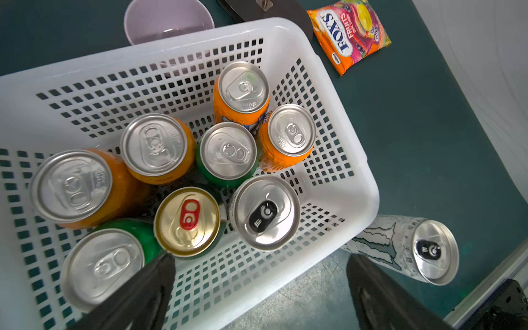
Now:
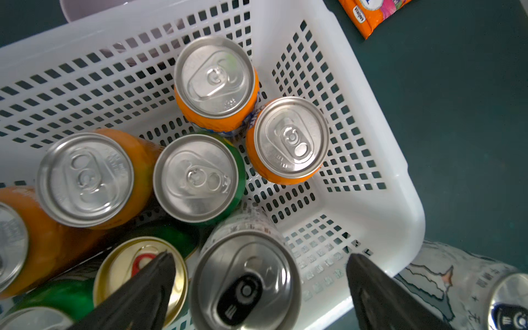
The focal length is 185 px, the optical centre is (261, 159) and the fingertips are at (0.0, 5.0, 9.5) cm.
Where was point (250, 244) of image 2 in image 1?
[269, 184]
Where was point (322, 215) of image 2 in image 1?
[308, 203]
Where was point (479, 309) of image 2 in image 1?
[408, 242]
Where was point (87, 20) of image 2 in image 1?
[156, 42]
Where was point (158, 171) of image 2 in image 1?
[203, 144]
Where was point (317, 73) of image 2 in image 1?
[307, 94]
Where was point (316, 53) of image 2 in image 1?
[307, 80]
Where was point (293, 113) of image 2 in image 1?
[294, 115]
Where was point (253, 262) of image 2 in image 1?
[271, 195]
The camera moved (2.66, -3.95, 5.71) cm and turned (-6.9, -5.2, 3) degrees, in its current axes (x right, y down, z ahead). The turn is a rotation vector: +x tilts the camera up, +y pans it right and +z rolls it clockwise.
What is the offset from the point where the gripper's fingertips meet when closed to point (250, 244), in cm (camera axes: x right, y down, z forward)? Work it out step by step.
Match in image 1: (269, 184)
Lens distortion: small
Without the rotation = (269, 184) rotated by (6.9, 5.2, -3) degrees = (287, 161)
Shift in y = 161 − 244 = -83 px
Pixels from centre = 161 − 159 = 2 px
Depth = (focal length × move down − pixels from centre × move ahead) / shift = (185 × (-3.95) − 2 × 5.71) / (-83) = (-730.75 − 11.42) / (-83) = -742.17 / (-83) = 8.9 cm
Right of the camera ≈ -0.5 cm
Down from the camera ≈ 3.8 cm
From the fingertips = (right, down, depth) − fingertips = (-0.5, 3.8, 8.9) − (0.0, 5.0, 9.5) = (-0.5, -1.2, -0.6) cm
Between the fingers? maybe
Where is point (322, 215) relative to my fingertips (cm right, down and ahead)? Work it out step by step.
Match in image 1: (308, 203)
Lens distortion: small
Without the rotation = (308, 203) rotated by (6.9, 5.2, -3) degrees = (327, 178)
Shift in y = 178 − 215 = -37 px
Pixels from centre = 178 − 159 = 19 px
Depth = (focal length × move down − pixels from centre × move ahead) / shift = (185 × (-3.95) − 19 × 5.71) / (-37) = (-730.75 − 108.49) / (-37) = -839.24 / (-37) = 22.7 cm
Right of the camera ≈ 7.6 cm
Down from the camera ≈ 6.4 cm
From the fingertips = (right, down, depth) − fingertips = (7.6, 6.4, 22.7) − (0.0, 5.0, 9.5) = (7.6, 1.4, 13.2) cm
Between the fingers? no
